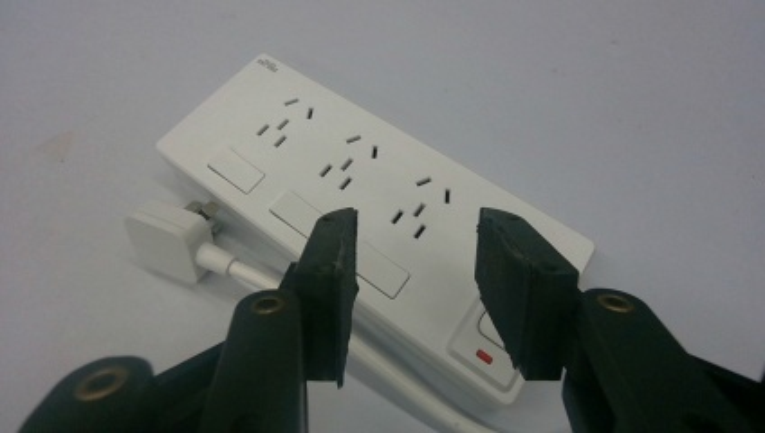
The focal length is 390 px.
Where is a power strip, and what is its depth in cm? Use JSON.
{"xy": [293, 157], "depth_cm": 20.0}
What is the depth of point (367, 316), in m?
0.17
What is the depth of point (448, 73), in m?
0.26
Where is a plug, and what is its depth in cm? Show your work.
Pixel: (168, 230)
Edge pixels: (130, 240), (209, 243)
Span in pixels = √((209 − 130)² + (243 − 240)²) = 79 px
Real span ≈ 3.8 cm
Depth = focal length × real span / span in pixels = 390 × 3.8 / 79 = 18.8 cm
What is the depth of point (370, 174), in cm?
19.5
